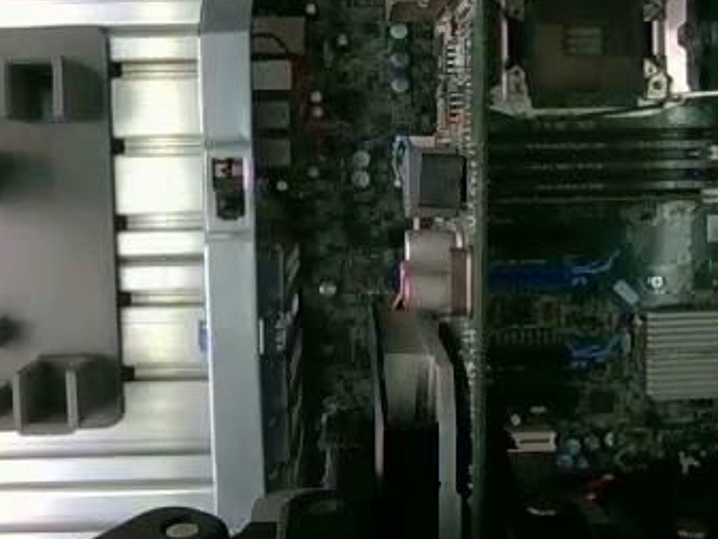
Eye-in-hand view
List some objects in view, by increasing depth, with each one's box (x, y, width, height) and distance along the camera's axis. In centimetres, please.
- blue plastic part: [567, 334, 55, 37]; 41.7 cm
- blue plastic part: [488, 254, 130, 38]; 42.0 cm

